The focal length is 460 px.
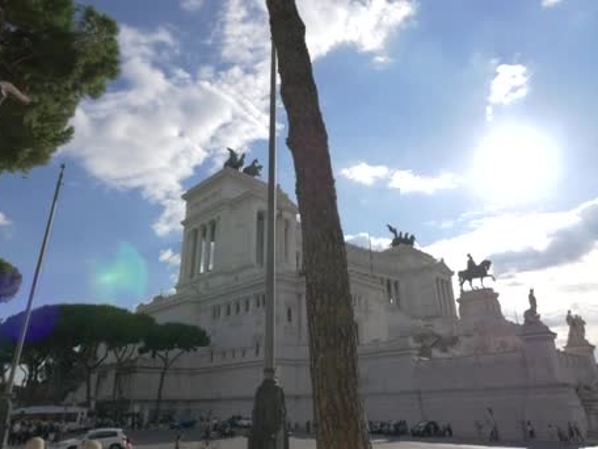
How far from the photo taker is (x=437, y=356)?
31862mm

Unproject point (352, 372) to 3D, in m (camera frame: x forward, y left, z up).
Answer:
(4.59, -0.53, -1.47)

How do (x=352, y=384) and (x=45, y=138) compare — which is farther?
(x=45, y=138)

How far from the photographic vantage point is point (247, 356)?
128 ft

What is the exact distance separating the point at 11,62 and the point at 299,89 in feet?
44.7

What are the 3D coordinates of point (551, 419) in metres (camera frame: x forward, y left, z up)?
(23.81, -13.14, -10.14)

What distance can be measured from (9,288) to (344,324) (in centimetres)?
3337

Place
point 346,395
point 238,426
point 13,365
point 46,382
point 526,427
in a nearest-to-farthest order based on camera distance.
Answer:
point 346,395 → point 13,365 → point 526,427 → point 238,426 → point 46,382

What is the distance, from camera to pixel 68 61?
630 inches

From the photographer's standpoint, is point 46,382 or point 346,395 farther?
point 46,382

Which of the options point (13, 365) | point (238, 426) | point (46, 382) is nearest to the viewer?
point (13, 365)

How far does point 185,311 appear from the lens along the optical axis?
165 feet

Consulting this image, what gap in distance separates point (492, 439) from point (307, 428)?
12.2 metres

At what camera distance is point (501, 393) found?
85.9 ft

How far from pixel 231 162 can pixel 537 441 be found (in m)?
49.1

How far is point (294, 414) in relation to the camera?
114 ft

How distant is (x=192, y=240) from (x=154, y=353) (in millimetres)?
22461

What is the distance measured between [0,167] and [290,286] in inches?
1105

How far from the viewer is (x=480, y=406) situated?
26.9 m

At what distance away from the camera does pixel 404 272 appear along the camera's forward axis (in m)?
76.9

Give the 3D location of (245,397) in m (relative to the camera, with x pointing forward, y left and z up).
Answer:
(37.10, 4.25, -13.85)

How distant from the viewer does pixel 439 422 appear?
28.3 meters

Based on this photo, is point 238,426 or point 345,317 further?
point 238,426
